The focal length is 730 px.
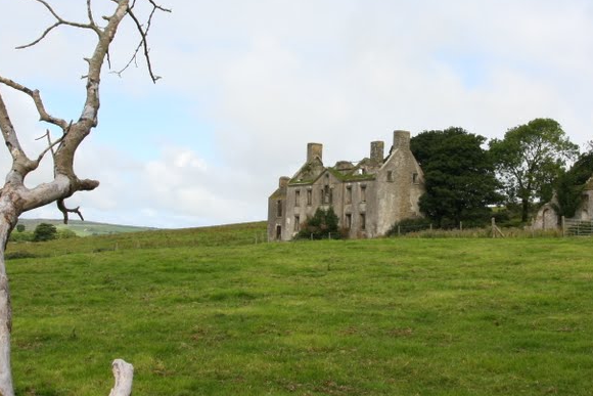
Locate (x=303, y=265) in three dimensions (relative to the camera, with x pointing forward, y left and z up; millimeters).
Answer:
(31327, -310, -2865)

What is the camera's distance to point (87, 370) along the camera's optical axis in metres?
15.2

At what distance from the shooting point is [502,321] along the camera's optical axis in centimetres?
1884

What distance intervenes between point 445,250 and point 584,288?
555 inches

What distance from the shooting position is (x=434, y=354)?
1559 centimetres

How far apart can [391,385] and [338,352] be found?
280cm

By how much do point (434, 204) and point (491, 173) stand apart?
6.79m

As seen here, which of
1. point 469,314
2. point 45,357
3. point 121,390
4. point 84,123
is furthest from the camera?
point 469,314

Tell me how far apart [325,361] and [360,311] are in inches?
224

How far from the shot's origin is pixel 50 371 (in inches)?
592

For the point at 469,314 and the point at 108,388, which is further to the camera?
the point at 469,314

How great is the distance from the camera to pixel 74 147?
25.1ft

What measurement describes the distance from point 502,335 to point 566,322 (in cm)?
227

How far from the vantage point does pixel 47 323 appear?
66.4 feet

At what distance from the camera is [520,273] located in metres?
26.8

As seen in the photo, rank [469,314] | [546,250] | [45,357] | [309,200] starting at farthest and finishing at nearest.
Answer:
[309,200]
[546,250]
[469,314]
[45,357]

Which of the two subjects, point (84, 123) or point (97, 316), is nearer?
point (84, 123)

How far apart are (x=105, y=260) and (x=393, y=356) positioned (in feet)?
71.7

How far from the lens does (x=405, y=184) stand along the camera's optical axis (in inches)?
2566

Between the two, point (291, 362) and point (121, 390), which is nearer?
point (121, 390)

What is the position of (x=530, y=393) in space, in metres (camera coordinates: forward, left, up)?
(12.58, -4.06, -3.39)

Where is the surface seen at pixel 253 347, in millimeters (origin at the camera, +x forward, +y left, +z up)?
(16874, 968, -3387)

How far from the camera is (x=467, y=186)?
6455cm
